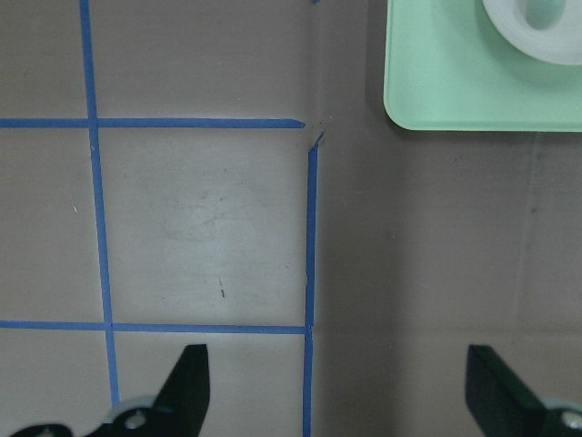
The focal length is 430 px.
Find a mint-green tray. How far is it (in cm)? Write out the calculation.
Location: (456, 76)
Opposite edges: (386, 65), (562, 65)
Span in pixels = 562 − 386 = 176 px
Actual span ≈ 18.7 cm
Depth = focal length × actual span / span in pixels = 430 × 18.7 / 176 = 45.7 cm
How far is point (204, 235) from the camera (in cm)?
48.7
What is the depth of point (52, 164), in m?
0.475
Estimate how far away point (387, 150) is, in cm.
46.6
